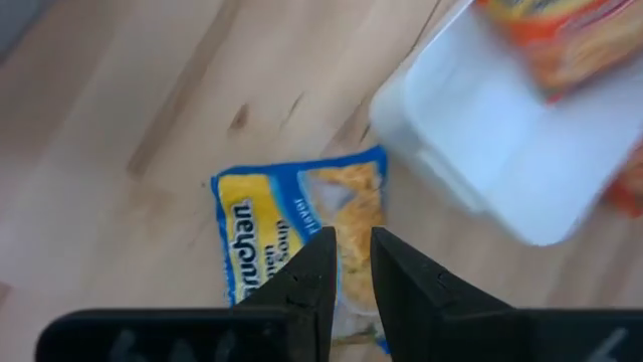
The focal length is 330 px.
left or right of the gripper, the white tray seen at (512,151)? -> right
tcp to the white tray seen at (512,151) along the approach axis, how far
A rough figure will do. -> approx. 16 cm
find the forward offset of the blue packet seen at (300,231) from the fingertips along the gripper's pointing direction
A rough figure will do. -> approx. 9 cm
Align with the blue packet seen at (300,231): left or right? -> left
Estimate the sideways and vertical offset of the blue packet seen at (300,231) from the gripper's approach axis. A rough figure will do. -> 3 cm left; 4 cm down
